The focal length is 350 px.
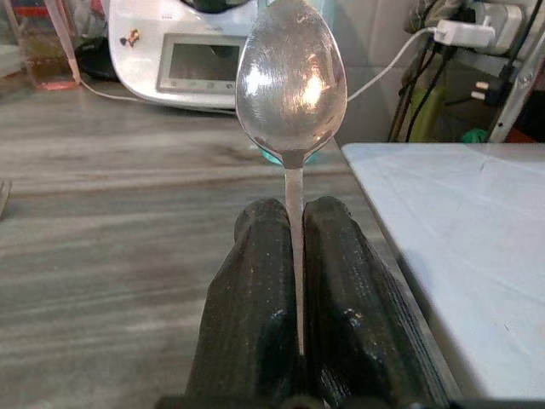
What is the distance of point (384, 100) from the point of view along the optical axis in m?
0.782

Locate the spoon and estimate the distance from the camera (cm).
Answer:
[291, 80], 11.8 cm

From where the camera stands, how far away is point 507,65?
420 millimetres

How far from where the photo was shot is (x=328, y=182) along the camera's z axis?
32.9 centimetres

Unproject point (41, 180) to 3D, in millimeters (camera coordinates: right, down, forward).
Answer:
(-212, -17, 317)

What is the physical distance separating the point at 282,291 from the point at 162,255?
191 mm

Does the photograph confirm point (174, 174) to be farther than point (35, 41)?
No

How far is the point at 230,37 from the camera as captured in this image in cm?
46.7

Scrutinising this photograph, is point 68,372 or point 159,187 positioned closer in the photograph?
point 68,372

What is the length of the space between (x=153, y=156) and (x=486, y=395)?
335 millimetres

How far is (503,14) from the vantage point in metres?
0.447

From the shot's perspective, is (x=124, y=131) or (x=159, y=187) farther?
(x=124, y=131)

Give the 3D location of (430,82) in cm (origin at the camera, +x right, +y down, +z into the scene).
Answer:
(28.2, -20.5, 59.9)

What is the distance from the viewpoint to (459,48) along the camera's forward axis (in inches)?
19.78

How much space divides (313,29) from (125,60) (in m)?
0.430

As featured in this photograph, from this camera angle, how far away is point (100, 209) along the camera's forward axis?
0.279 metres

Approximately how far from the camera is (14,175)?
0.323 metres
